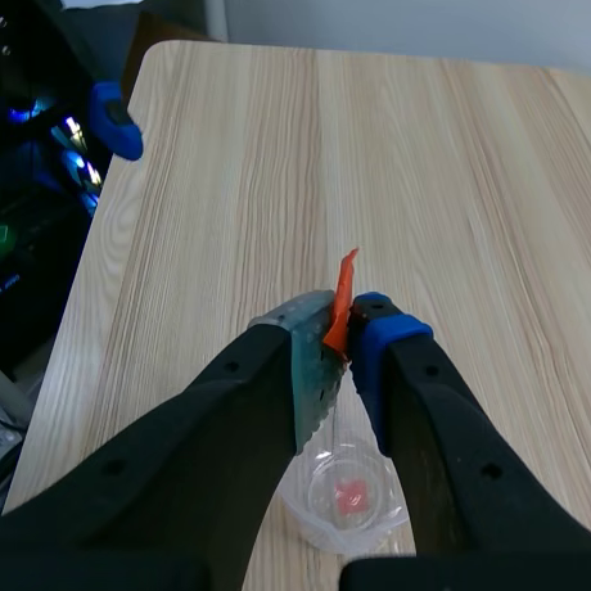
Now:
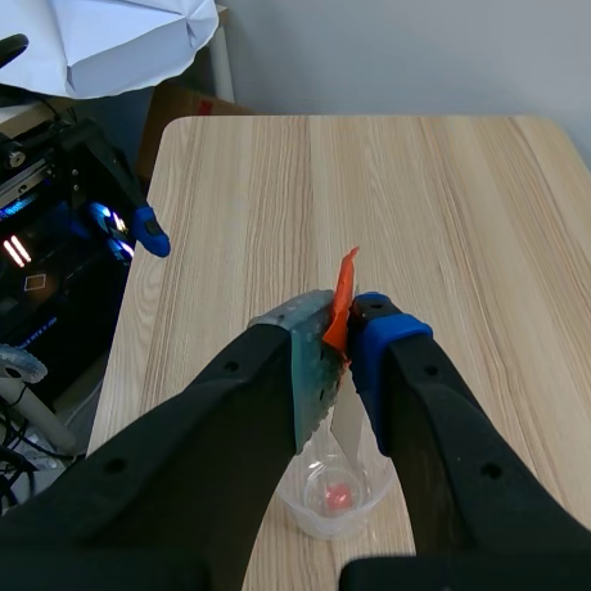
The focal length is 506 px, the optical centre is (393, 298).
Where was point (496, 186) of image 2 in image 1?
[531, 140]
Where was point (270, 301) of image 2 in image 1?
[268, 254]
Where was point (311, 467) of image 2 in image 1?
[318, 458]
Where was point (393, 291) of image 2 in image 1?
[416, 250]
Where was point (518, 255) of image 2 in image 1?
[559, 216]
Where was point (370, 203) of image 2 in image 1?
[388, 149]
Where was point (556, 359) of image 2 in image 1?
out of view
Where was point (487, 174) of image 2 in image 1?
[520, 125]
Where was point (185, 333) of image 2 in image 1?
[162, 287]
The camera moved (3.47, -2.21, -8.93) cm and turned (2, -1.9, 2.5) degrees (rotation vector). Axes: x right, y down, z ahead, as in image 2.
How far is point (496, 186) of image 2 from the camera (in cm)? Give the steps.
In image 1: (531, 140)
Lens distortion: small
Corrected for the turn = (531, 140) rotated by (-2, 1.9, -2.5) degrees = (541, 152)
Parallax in x = 541 − 496 = 45 px
Pixels from centre = 541 − 393 = 148 px
Depth = (focal length × move right − pixels from centre × move ahead) / parallax = (506 × 3.47 − 148 × (-8.93)) / 45 = (1755.82 − (-1321.64)) / 45 = 3077.46 / 45 = 68.4 cm
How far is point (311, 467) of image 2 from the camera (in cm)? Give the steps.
In image 1: (318, 458)
Lens distortion: small
Corrected for the turn = (318, 458) rotated by (-2, 1.9, -2.5) degrees = (342, 480)
Parallax in x = 342 − 311 = 31 px
Pixels from centre = 342 − 393 = -51 px
Depth = (focal length × move right − pixels from centre × move ahead) / parallax = (506 × 3.47 − (-51) × (-8.93)) / 31 = (1755.82 − 455.43) / 31 = 1300.39 / 31 = 41.9 cm
